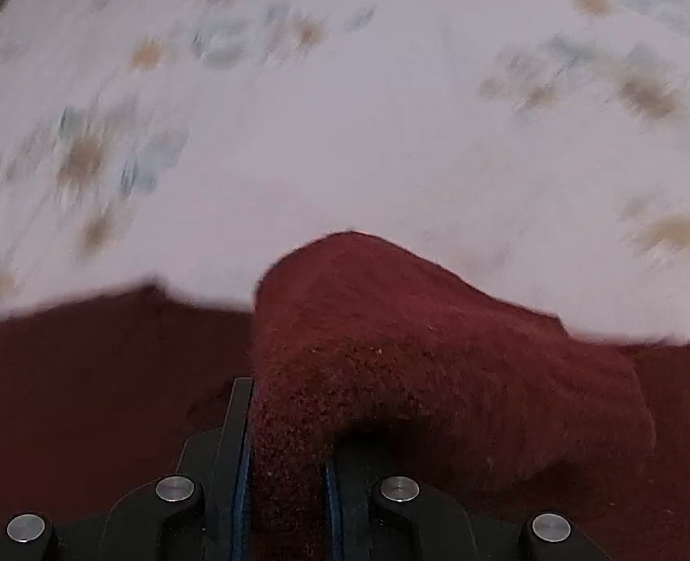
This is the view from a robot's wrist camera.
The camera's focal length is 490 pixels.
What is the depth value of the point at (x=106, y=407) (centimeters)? Somewhere near 28.5 cm.
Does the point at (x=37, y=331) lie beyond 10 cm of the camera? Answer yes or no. yes
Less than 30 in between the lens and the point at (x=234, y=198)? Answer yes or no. yes
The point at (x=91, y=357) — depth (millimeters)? It's about 304 mm away.
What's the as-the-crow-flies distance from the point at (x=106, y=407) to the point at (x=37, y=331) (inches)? Looks like 3.8 in.
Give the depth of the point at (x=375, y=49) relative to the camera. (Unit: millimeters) Roughly 466 mm from the viewpoint.
